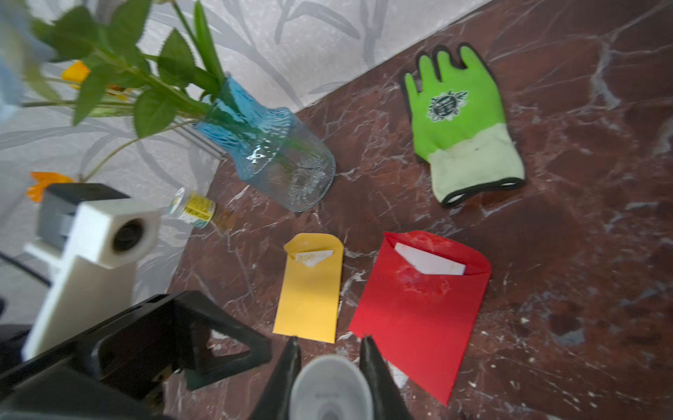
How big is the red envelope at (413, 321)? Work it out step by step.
Real size: about 12.2 cm
Endpoints: (397, 367), (443, 237)
Size in the image = sqrt((443 - 397)^2 + (367 - 237)^2) = 138 px
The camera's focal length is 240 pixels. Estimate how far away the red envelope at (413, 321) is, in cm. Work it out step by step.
Depth = focal length * real size / size in the image = 240 * 12.2 / 138 = 21.2 cm
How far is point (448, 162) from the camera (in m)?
0.264
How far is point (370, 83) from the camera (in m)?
0.439
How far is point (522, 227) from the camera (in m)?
0.208
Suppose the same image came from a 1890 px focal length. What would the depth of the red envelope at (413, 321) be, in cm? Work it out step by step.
Depth = focal length * real size / size in the image = 1890 * 12.2 / 138 = 167.1 cm
